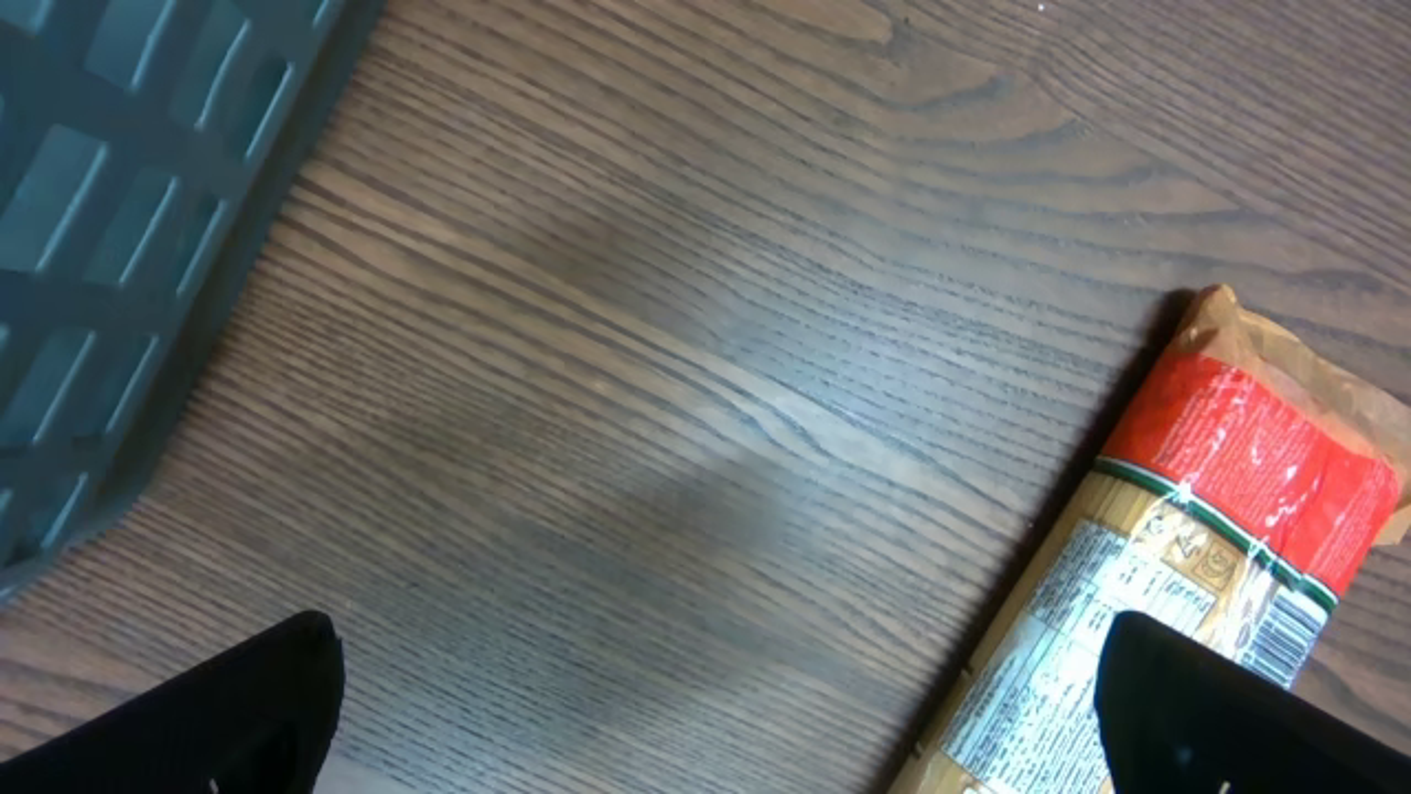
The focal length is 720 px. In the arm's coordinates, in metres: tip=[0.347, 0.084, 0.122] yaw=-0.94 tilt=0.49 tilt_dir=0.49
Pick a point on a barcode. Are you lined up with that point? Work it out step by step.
Barcode: pixel (1275, 651)
Going straight down, the gripper lands at: (674, 516)
Offset right in the image ≈ 0.174 m
Offset up in the image ≈ -0.036 m
Image right, in the arm's axes = (cos(yaw), sin(yaw)) = (cos(-0.94), sin(-0.94)) = (0.590, -0.808)
Image up, in the arm's axes = (-sin(yaw), cos(yaw)) = (0.808, 0.590)
Move = offset right * image right + offset up * image up = 0.174 * (0.590, -0.808) + (-0.036) * (0.808, 0.590) = (0.074, -0.162) m
Goal = tip + move = (0.347, 0.084) + (0.074, -0.162) = (0.421, -0.078) m
Distance to move = sqrt(0.074^2 + (-0.162)^2) = 0.178 m
Lined up (within 0.02 m)? 0.178 >= 0.02, so no
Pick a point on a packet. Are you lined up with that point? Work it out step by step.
Packet: pixel (1242, 495)
Going straight down, the gripper lands at: (674, 516)
Offset right in the image ≈ 0.162 m
Offset up in the image ≈ 0.010 m
Image right, in the arm's axes = (cos(yaw), sin(yaw)) = (cos(-0.94), sin(-0.94)) = (0.590, -0.808)
Image up, in the arm's axes = (-sin(yaw), cos(yaw)) = (0.808, 0.590)
Move = offset right * image right + offset up * image up = 0.162 * (0.590, -0.808) + 0.010 * (0.808, 0.590) = (0.104, -0.125) m
Goal = tip + move = (0.347, 0.084) + (0.104, -0.125) = (0.451, -0.041) m
Distance to move = sqrt(0.104^2 + (-0.125)^2) = 0.163 m
Lined up (within 0.02 m)? 0.163 >= 0.02, so no
